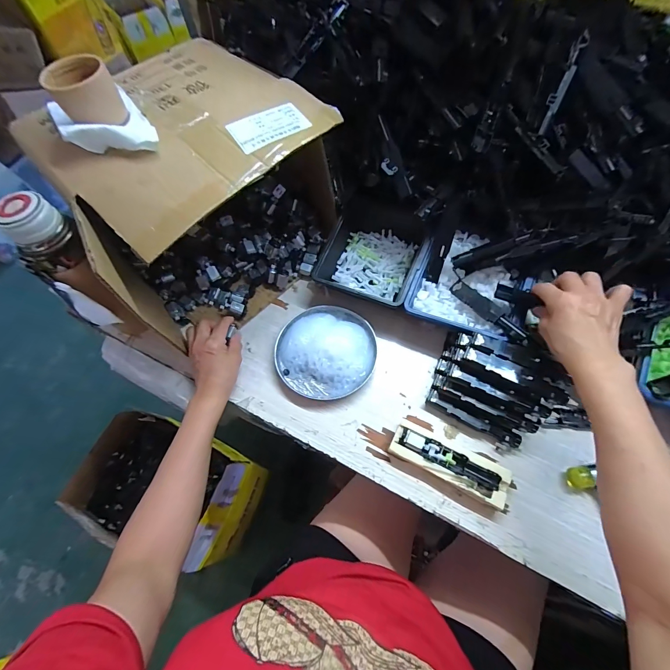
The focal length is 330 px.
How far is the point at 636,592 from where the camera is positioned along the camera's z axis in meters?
0.247

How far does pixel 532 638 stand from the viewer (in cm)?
44.4

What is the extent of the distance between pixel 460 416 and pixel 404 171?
13.43 inches

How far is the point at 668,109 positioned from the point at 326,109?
1.250 ft

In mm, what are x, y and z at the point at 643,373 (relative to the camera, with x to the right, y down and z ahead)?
(370, 46, 395)

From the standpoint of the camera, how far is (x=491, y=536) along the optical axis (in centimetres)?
37.7

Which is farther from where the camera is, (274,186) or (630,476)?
(274,186)

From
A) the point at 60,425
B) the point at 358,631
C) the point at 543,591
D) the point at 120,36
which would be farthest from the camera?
the point at 120,36

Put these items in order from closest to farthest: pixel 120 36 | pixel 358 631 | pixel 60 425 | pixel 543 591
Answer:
1. pixel 358 631
2. pixel 543 591
3. pixel 60 425
4. pixel 120 36

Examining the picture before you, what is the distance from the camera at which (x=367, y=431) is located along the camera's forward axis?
0.438 meters

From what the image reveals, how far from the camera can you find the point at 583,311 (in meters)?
0.336

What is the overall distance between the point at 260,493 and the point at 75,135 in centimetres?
86.2

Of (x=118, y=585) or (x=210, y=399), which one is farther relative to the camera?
(x=210, y=399)

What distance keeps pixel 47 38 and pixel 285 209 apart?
5.116 feet

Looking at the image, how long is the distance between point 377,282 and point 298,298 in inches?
5.20

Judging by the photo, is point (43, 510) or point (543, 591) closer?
point (543, 591)

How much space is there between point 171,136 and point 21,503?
54.45 inches

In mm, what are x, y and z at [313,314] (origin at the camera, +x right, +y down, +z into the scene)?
(-32, -32, 504)

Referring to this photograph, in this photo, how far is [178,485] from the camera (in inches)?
15.08

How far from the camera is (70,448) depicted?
1.183 meters

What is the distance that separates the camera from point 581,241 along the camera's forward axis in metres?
0.403

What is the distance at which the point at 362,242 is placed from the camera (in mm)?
556

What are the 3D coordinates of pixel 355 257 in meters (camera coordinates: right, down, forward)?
(0.033, -0.127, 0.546)
